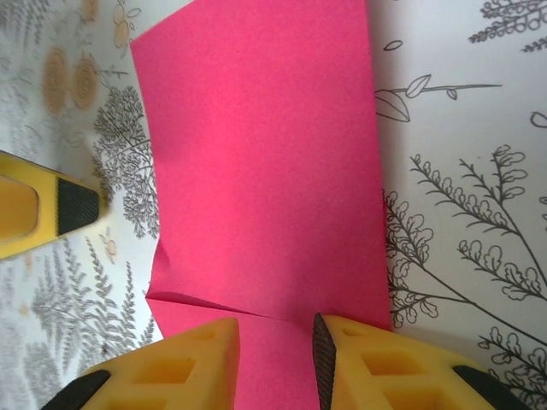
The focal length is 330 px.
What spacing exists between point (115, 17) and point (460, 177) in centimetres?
16.6

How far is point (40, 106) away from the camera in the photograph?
0.218m

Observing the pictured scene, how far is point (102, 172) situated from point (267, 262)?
0.373ft

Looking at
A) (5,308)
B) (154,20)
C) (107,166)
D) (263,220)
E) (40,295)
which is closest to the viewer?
(263,220)

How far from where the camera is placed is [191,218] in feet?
0.407

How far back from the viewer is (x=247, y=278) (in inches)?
4.29

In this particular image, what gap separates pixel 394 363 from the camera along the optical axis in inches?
2.80

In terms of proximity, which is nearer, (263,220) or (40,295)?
(263,220)

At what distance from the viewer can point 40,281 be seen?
0.751ft

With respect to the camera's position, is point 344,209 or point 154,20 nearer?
point 344,209

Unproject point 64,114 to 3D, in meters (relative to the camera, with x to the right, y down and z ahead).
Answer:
(-0.125, -0.054, 0.195)

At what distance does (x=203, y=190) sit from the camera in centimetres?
11.8

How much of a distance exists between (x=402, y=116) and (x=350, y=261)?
3.8 cm

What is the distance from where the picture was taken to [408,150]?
3.13 inches

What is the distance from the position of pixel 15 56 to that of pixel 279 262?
10.55 inches

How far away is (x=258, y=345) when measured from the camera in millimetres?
109

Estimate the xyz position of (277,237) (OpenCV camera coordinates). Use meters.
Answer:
(0.000, 0.010, 0.100)

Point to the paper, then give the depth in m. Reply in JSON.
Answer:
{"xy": [266, 162], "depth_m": 0.100}
